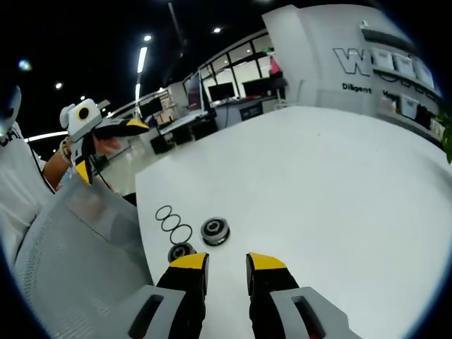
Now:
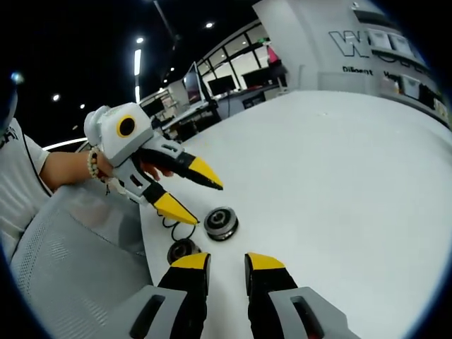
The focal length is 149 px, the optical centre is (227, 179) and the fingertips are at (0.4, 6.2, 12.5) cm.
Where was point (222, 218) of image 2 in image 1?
[216, 227]
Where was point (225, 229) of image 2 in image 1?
[219, 236]
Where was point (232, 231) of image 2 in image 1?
[224, 238]
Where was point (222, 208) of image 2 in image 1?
[216, 218]
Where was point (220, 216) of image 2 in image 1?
[215, 225]
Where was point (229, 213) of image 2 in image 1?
[222, 223]
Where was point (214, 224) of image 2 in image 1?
[209, 232]
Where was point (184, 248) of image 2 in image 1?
[183, 250]
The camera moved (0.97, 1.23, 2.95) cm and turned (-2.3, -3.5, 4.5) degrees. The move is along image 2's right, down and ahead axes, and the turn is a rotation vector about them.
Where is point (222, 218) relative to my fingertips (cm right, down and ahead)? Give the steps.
Same point in image 1: (216, 227)
Lens distortion: small
Corrected for the turn = (216, 227) rotated by (2.3, 3.5, -4.5) degrees = (229, 221)
Shift in x = 229 - 222 = 7 px, too small to triangulate
Depth by eye ≈ 17.4 cm
Right of the camera = (x - centre x) * depth / focal length = (222 - 227) * 17.4 / 149 = -0.6 cm
Down from the camera = (y - centre y) * depth / focal length = (218 - 179) * 17.4 / 149 = 4.6 cm
Offset = (right, down, depth) - fingertips = (-0.6, 4.6, 17.4) - (0.4, 6.2, 12.5) = (-1.0, -1.6, 4.9) cm
Between the fingers? no
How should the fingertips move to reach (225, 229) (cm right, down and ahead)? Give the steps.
Same point in image 1: (219, 236)
Lens distortion: small
Corrected for the turn = (219, 236) rotated by (2.3, 3.5, -4.5) degrees = (232, 229)
Shift in x = 232 - 225 = 7 px, too small to triangulate
Depth by eye ≈ 16.5 cm
Right of the camera ≈ -0.3 cm
Down from the camera ≈ 5.7 cm
Offset = (right, down, depth) - fingertips = (-0.3, 5.7, 16.5) - (0.4, 6.2, 12.5) = (-0.7, -0.5, 4.0) cm
Between the fingers? no
